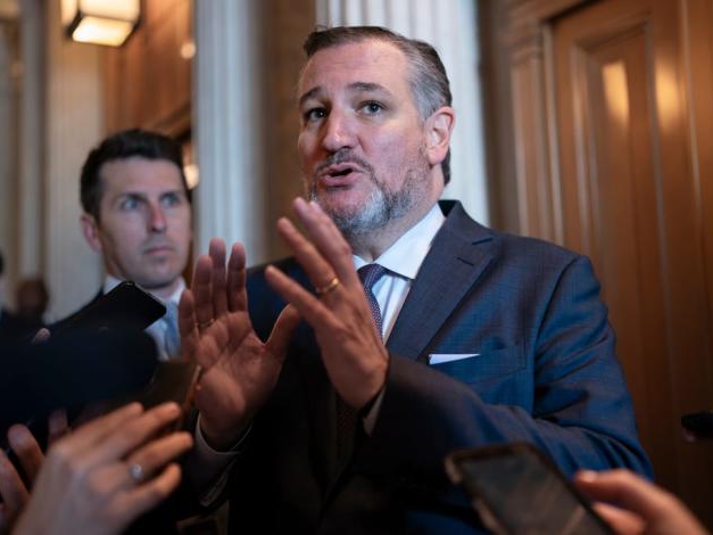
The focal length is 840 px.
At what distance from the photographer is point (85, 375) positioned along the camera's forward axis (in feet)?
3.67

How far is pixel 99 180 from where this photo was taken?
305 centimetres

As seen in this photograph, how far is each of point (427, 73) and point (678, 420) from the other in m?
1.40

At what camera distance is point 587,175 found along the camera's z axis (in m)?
3.03

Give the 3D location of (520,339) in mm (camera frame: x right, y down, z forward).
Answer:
(342, 151, 1753)

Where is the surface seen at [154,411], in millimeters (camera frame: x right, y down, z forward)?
(-285, 203, 1190)

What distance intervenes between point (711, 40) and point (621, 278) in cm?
83

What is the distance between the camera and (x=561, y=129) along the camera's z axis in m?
3.14

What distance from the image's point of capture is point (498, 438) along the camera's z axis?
4.59 ft

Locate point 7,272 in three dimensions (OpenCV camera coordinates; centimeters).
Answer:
(-415, 6, 1004)

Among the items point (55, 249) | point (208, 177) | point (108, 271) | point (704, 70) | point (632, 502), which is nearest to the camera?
point (632, 502)

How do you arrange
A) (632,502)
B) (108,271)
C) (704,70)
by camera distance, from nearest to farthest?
(632,502) < (704,70) < (108,271)

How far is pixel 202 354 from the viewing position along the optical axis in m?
1.69

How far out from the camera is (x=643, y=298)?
2.84 m

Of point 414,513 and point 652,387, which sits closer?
point 414,513

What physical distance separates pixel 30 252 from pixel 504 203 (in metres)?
5.98

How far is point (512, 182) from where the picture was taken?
3312 millimetres

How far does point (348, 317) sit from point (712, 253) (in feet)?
5.31

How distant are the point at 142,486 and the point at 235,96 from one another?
3272 millimetres

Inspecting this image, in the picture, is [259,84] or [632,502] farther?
[259,84]

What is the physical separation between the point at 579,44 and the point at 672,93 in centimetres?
50

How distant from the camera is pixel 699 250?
2.57 m

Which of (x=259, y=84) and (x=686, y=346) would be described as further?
(x=259, y=84)
